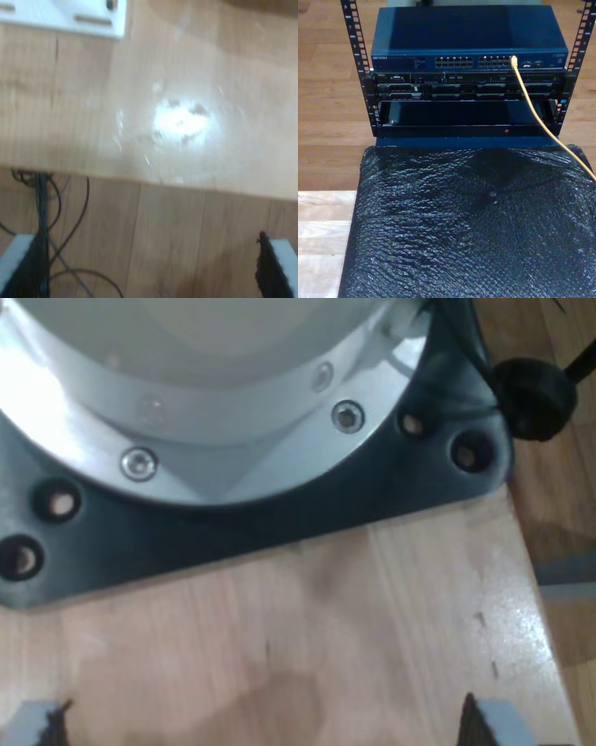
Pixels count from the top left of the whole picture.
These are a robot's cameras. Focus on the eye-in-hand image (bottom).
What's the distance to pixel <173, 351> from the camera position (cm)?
approx. 8.6 centimeters

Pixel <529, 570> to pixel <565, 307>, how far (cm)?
approx. 100.0 centimeters

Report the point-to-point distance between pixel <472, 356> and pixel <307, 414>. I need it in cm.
approx. 7.7 centimeters

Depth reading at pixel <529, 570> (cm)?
approx. 19.4 centimeters

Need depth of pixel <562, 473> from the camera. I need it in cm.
approx. 104.5 centimeters

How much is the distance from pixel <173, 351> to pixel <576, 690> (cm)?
approx. 102.6 centimeters

